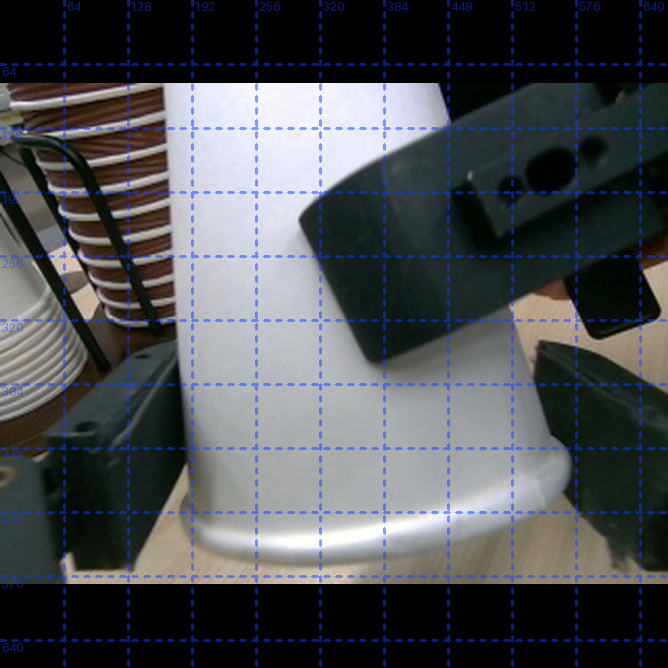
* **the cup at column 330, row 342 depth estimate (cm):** 8.0
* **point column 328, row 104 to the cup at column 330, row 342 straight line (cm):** 3.8
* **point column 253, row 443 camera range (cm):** 8.4
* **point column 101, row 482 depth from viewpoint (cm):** 6.5
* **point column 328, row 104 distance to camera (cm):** 6.6
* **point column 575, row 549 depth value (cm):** 15.8
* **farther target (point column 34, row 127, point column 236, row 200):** point column 34, row 127
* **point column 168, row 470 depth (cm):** 8.3
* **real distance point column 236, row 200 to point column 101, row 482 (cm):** 4.7
